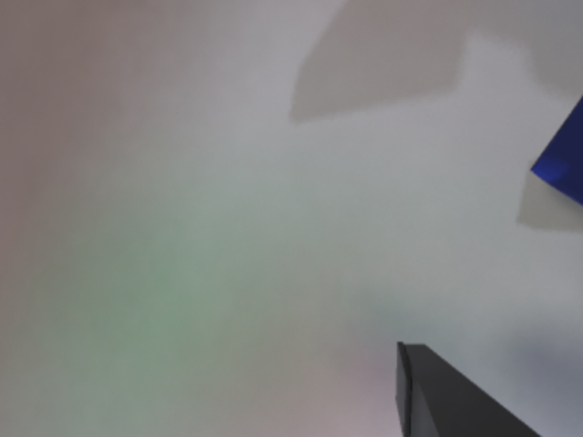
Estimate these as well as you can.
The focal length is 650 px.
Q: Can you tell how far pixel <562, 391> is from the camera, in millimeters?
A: 171 mm
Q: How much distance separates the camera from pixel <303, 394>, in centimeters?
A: 20.9 cm
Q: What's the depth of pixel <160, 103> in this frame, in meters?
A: 0.253 m
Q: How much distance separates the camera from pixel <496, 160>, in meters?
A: 0.184 m
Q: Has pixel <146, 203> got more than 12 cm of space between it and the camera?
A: yes
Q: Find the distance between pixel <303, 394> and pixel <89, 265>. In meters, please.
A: 0.106 m
